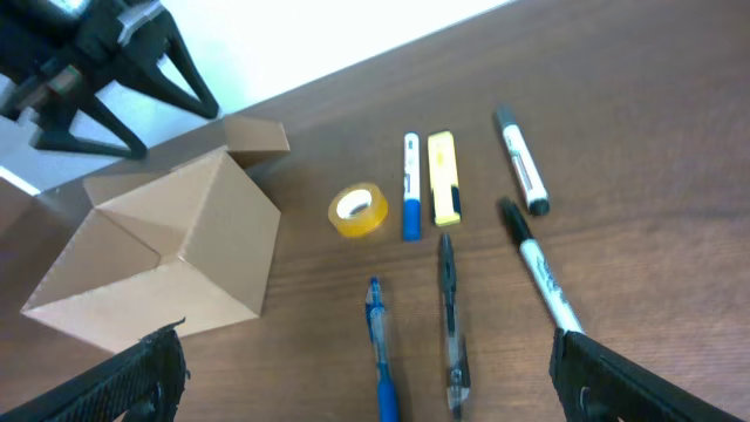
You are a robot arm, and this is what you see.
**Tell me the along-axis distance from the gripper's tips to the yellow highlighter located at column 441, row 151.**
Roughly 29.2cm ahead of the tips.

**Is my end effector aligned on the yellow highlighter located at column 441, row 151 inside 4cm?**
no

**Tell me the gap between the fingertips and the black cap located at column 513, row 220.**
Approximately 23.1cm.

**Along the tool's pointing axis, how far past the tip is the yellow tape roll located at column 358, row 210?**
About 27.4cm, forward only.

**Measure the sideways offset of the yellow tape roll located at column 358, row 210 from the jaws.**
About 1.5cm to the left, I think.

